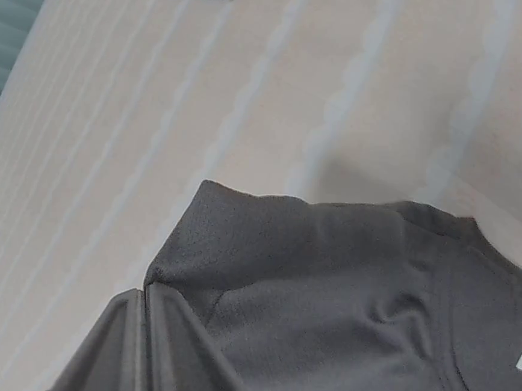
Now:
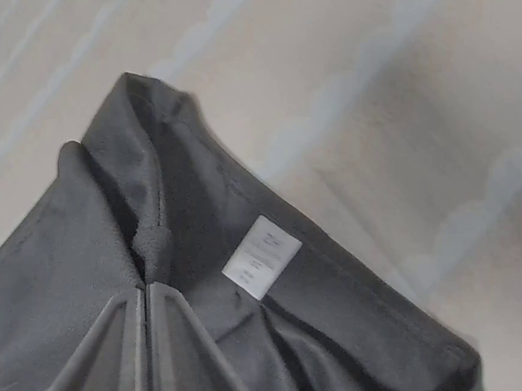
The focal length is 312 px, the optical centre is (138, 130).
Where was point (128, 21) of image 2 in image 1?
[353, 145]
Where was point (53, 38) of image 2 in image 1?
[249, 167]
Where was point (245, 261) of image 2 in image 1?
out of view
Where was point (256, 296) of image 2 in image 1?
out of view
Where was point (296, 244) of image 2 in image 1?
out of view
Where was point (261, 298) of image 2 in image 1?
out of view
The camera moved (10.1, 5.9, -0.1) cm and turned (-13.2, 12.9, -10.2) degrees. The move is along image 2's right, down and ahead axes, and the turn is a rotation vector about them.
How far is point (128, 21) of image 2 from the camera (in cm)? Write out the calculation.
Same point in image 1: (353, 145)
Lens distortion: too large to triangulate
Estimated depth ≈ 20.1 cm
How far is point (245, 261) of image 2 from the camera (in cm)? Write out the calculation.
Same point in image 1: out of view, so can't triangulate
Estimated depth ≈ 12.4 cm
